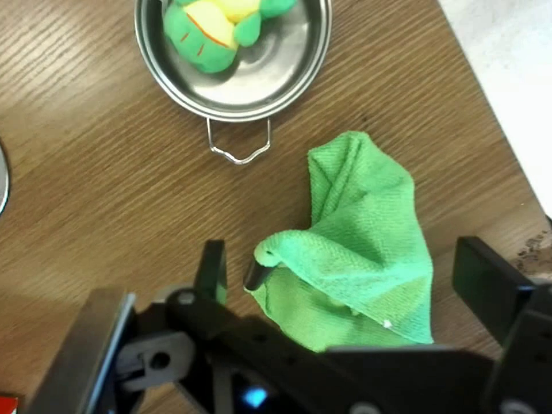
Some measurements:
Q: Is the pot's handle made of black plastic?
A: No, the visible handle is a bent wire of silver-coloured metal.
Q: Which of the two, the green cloth at (363, 247) or the metal pot at (264, 75), is further from the camera?
A: The metal pot
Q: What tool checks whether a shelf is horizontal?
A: A spirit level
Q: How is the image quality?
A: The photo is evenly lit but a little soft and grainy.
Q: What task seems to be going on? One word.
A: Grasping
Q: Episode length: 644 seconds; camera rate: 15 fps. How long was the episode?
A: 644 seconds
